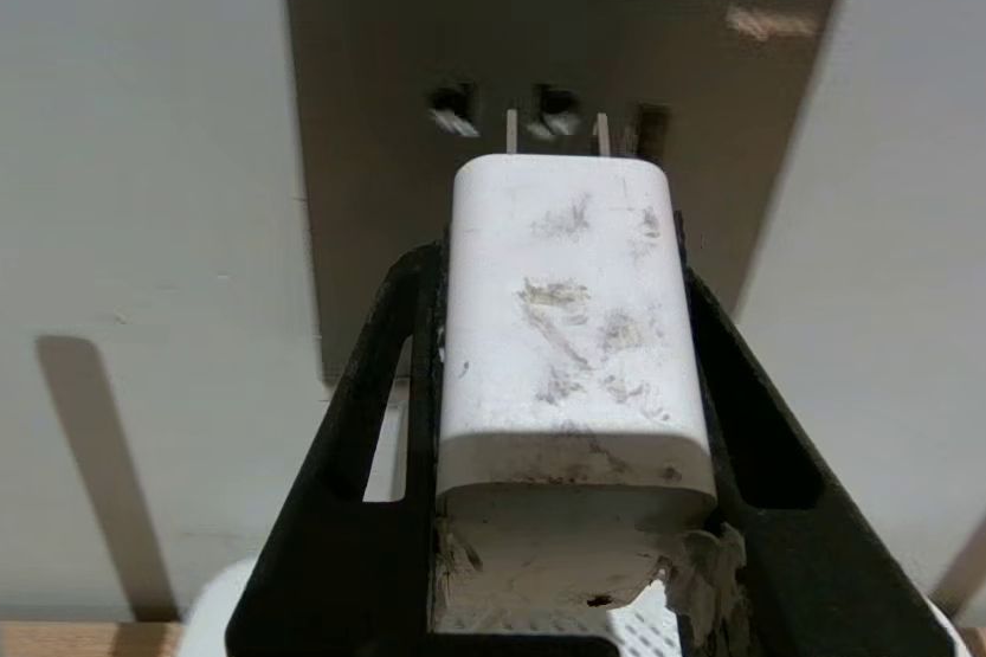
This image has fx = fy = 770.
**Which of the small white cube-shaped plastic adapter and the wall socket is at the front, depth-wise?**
small white cube-shaped plastic adapter

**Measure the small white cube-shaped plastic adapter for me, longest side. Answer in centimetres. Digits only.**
6.3

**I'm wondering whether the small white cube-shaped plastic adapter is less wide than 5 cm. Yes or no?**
Yes

